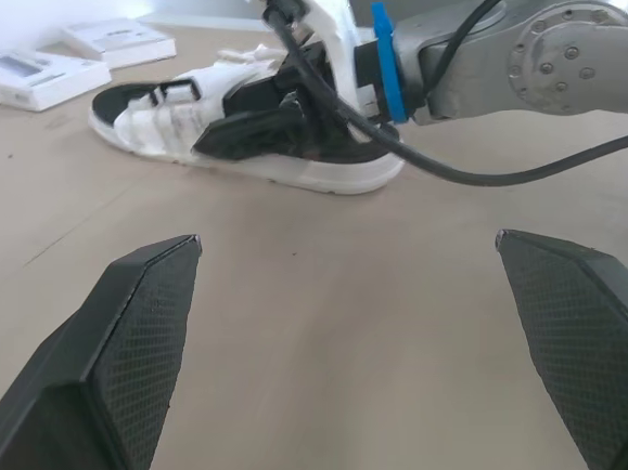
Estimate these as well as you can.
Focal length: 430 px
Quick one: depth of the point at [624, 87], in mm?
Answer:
188 millimeters
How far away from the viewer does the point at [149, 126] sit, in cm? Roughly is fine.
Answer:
30 centimeters
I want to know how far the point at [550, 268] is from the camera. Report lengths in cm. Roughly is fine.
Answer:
8 centimeters
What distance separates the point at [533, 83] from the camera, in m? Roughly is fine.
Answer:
0.20 meters
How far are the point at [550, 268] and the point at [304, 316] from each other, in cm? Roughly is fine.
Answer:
13 centimeters
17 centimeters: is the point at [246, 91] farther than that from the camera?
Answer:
Yes
